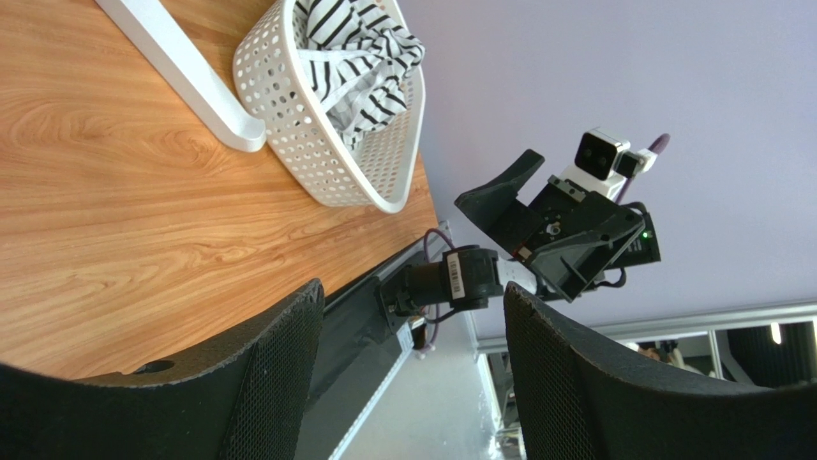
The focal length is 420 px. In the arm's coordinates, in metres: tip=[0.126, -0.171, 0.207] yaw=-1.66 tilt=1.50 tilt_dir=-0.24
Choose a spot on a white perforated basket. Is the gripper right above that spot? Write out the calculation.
White perforated basket: at (344, 183)
Going straight down, the gripper lands at: (71, 344)
Error right in the image ≈ 0.144 m
Error up in the image ≈ 0.191 m
Image right, in the arm's axes = (cos(yaw), sin(yaw)) = (cos(-1.66), sin(-1.66)) = (-0.089, -0.996)
Image up, in the arm's axes = (-sin(yaw), cos(yaw)) = (0.996, -0.089)
Move = error right × image right + error up × image up = 0.144 × (-0.089, -0.996) + 0.191 × (0.996, -0.089) = (0.177, -0.160) m
New position = tip + move = (0.126, -0.171) + (0.177, -0.160) = (0.303, -0.331) m
Length of the move = √(0.177² + (-0.160)²) = 0.239 m
Lined up (within 0.02 m)? 0.239 ≥ 0.02, so no
